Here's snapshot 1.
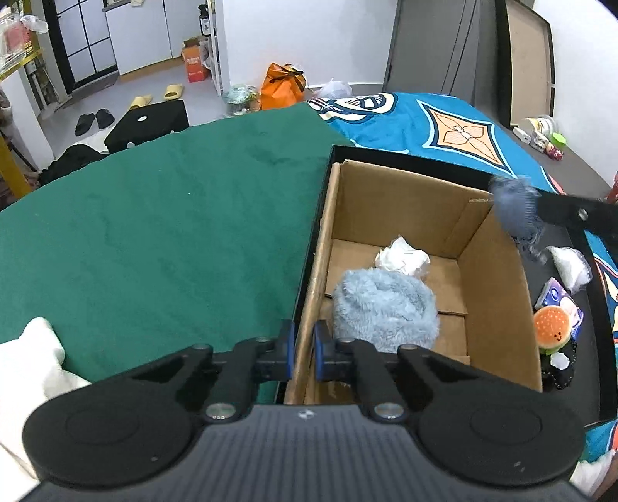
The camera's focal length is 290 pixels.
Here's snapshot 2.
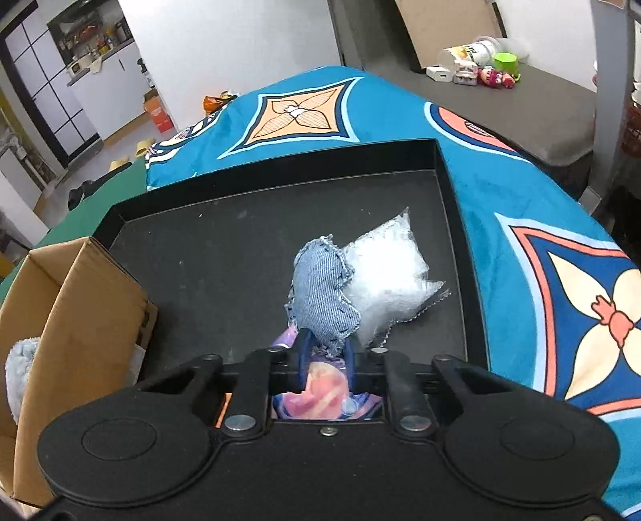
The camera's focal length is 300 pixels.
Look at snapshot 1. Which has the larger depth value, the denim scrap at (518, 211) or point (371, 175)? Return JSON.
{"estimate": "point (371, 175)"}
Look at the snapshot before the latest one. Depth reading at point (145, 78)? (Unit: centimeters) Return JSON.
{"estimate_cm": 168.9}
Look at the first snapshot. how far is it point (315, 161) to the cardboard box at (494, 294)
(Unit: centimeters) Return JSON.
{"estimate_cm": 28.8}
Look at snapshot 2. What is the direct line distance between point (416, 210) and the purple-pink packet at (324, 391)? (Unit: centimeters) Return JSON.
{"estimate_cm": 15.7}
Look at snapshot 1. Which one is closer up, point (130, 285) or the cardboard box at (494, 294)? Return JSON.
{"estimate": "cardboard box at (494, 294)"}
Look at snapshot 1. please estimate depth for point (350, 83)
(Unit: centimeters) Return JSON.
{"estimate_cm": 139.8}
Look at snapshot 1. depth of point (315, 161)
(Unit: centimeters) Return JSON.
{"estimate_cm": 38.6}
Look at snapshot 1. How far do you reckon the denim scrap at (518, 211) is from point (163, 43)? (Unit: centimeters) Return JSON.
{"estimate_cm": 258.8}
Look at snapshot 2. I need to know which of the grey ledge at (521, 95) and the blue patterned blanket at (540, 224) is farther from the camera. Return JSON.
{"estimate": "grey ledge"}
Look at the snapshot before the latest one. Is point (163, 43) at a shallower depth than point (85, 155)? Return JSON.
{"estimate": false}
